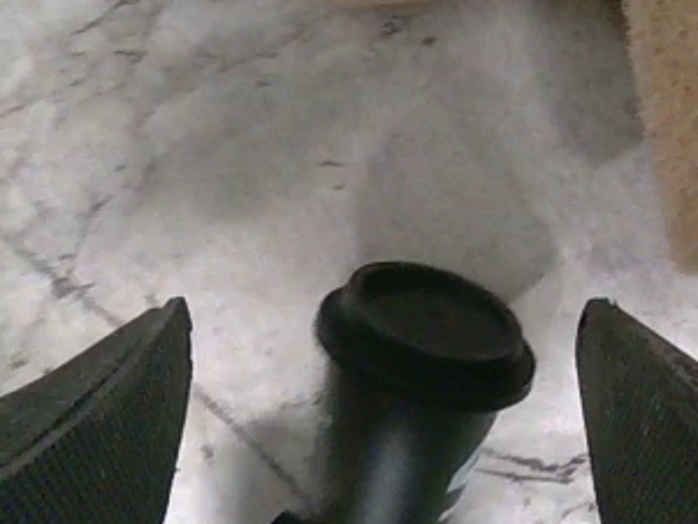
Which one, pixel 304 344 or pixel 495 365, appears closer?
pixel 495 365

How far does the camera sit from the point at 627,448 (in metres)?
0.115

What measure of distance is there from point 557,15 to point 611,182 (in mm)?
31

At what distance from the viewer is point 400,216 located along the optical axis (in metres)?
0.167

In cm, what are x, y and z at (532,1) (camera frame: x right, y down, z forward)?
(3.2, -4.6, 15.6)

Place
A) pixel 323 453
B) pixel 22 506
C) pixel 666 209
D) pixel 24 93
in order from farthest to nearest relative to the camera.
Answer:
pixel 24 93 > pixel 323 453 > pixel 666 209 > pixel 22 506

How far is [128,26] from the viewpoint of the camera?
170mm

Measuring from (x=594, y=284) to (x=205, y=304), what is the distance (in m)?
0.073

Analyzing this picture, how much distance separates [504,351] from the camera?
13.9cm

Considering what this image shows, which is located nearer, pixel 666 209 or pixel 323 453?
pixel 666 209

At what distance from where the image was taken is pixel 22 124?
17.7 cm

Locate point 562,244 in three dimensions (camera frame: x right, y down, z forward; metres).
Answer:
(0.038, -0.003, 0.162)

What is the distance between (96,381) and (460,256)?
77 mm

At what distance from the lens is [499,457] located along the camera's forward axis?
17.1cm

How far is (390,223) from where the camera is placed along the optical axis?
0.167 metres

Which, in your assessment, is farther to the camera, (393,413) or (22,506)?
(393,413)

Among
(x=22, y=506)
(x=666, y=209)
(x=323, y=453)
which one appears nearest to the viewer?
(x=22, y=506)

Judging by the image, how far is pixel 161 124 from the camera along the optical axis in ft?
0.564

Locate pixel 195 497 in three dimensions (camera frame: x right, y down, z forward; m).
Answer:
(-0.030, 0.046, 0.183)

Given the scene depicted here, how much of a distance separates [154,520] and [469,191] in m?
0.077

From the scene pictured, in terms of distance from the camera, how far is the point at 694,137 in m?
0.124
